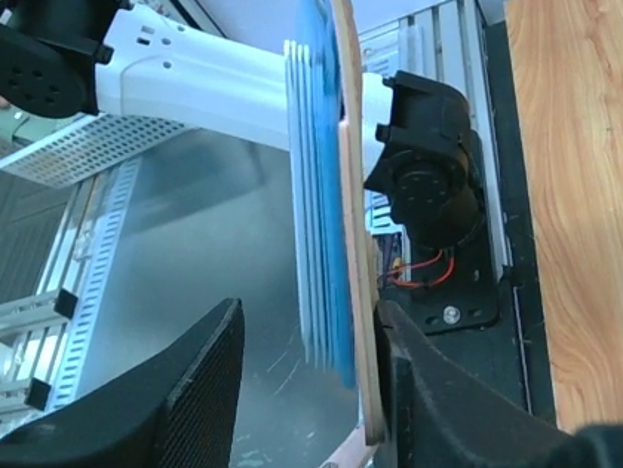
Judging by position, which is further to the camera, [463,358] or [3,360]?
[3,360]

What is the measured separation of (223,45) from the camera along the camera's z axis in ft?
1.389

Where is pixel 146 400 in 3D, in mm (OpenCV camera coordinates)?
(-22, 23, 87)

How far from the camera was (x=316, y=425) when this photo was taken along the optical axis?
1.686 feet

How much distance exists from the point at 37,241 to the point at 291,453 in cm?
226.8

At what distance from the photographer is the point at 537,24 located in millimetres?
632

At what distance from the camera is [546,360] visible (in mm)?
456

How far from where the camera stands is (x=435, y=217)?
1.552 feet

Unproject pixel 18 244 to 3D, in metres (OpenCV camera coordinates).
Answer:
(-1.169, 0.042, 2.588)

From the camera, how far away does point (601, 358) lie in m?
0.431

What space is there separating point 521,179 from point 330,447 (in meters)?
0.283

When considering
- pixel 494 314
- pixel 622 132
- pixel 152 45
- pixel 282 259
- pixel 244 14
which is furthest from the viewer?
pixel 244 14

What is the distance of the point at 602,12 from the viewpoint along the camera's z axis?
596 mm

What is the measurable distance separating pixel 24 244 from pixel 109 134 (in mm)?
1946

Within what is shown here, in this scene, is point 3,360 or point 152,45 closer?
point 152,45

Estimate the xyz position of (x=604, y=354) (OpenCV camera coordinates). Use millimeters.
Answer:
(202, 83, 431)

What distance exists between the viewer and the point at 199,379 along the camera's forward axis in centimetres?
10.1

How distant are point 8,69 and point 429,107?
27.0 cm

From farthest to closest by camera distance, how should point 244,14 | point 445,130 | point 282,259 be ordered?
point 244,14, point 282,259, point 445,130

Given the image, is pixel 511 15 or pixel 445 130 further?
pixel 511 15

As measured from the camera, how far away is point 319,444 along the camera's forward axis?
503 mm

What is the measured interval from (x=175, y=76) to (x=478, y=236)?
0.272 metres

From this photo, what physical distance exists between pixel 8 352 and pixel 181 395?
77.6 cm
